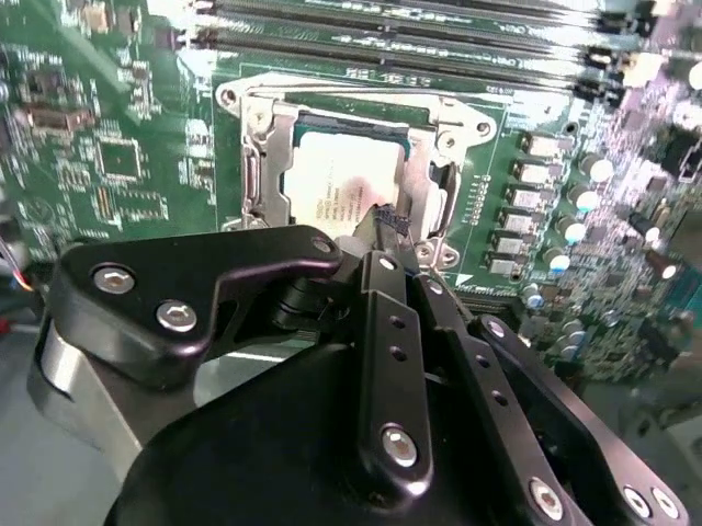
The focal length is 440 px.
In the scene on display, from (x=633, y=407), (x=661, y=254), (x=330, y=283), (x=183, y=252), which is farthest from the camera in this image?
(x=633, y=407)

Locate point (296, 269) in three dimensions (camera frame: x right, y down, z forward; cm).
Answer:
(-1.3, 0.2, 10.5)

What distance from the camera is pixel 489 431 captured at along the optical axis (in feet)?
0.253

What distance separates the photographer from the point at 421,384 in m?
0.080

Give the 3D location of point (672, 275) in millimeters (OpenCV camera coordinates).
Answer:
(142, 7, 189)

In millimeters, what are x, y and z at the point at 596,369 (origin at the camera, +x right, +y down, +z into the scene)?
(126, 56, 220)

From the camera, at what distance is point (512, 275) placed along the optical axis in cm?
19.2

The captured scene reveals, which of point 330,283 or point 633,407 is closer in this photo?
point 330,283

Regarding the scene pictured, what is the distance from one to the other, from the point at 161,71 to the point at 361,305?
0.118 m

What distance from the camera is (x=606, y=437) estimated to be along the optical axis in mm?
94

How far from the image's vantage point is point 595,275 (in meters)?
0.191

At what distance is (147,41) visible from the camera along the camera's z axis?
0.492ft

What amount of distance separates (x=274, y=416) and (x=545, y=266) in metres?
0.157

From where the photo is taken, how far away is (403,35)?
144mm

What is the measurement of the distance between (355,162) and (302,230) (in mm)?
51

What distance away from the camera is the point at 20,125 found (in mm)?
168

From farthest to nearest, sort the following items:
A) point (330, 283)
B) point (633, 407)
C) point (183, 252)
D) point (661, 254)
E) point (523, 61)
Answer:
point (633, 407), point (661, 254), point (523, 61), point (330, 283), point (183, 252)

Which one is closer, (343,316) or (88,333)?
(88,333)

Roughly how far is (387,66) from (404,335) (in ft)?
0.330

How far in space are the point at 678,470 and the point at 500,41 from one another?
17.1 centimetres

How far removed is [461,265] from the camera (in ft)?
0.626

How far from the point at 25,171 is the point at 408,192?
0.157m

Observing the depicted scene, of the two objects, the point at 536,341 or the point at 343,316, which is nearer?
the point at 343,316
